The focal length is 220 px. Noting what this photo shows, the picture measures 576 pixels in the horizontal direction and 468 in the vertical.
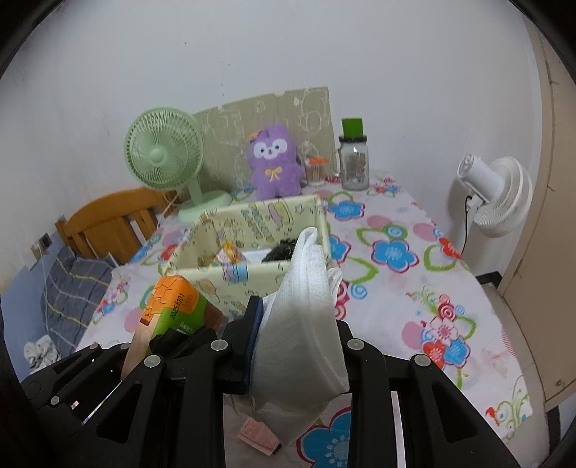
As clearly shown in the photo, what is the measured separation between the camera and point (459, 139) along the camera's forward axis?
0.528 m

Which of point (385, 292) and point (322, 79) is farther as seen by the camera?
point (322, 79)

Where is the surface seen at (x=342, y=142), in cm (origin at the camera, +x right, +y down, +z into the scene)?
(13.7, -25.6, 49.0)

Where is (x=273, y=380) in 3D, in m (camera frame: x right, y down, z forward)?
(-0.004, 0.048, 0.069)

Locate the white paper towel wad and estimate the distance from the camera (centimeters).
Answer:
[302,317], 6.3 centimeters

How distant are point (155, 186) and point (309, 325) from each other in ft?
1.861

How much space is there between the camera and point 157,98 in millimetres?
508

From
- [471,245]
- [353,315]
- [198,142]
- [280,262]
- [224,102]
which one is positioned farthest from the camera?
[471,245]

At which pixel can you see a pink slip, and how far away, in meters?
[257, 436], 0.151 meters

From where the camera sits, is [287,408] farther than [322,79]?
No

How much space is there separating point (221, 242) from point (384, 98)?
0.605 meters

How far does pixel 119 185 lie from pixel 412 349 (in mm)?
1017

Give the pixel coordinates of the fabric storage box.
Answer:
(223, 277)

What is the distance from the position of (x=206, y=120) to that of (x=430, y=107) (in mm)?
709

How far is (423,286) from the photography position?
0.875ft

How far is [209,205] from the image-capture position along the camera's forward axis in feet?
1.929

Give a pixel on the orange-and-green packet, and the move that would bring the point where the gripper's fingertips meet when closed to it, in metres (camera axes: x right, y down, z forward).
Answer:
[173,306], offset (-0.061, -0.005, -0.025)

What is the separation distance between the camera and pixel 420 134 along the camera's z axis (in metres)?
0.550

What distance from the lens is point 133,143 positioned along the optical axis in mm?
394

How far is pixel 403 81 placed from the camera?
1.495 ft

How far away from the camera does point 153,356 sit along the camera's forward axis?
66 millimetres
